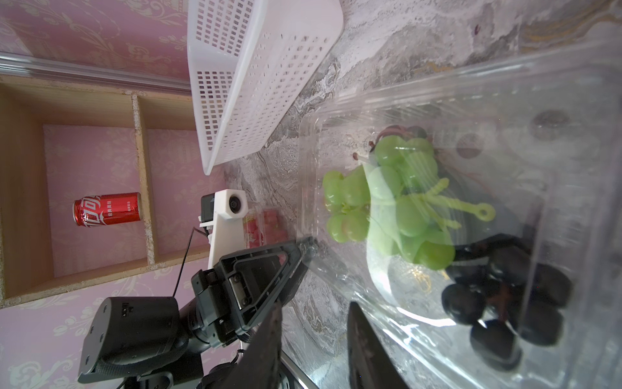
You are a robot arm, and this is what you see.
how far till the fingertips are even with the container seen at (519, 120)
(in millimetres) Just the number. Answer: 64
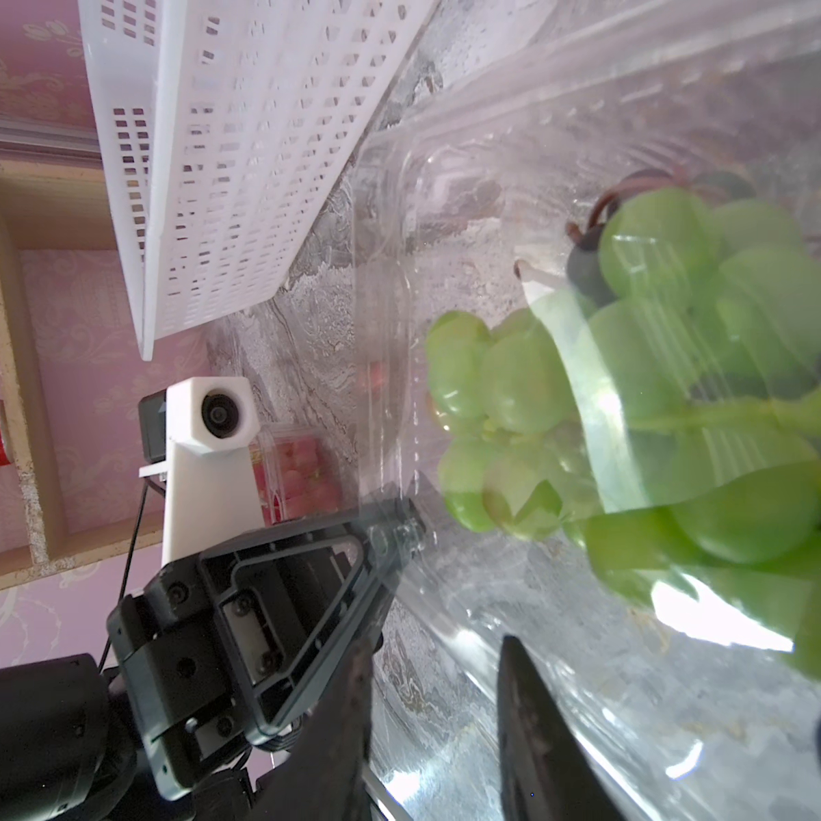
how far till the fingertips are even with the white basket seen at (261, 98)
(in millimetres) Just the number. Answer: 142
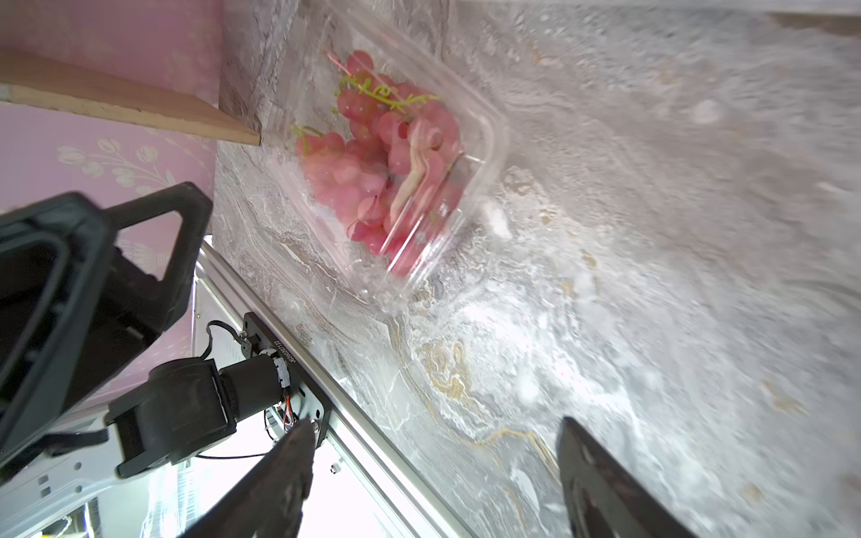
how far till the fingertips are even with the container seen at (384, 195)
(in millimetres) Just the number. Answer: 140
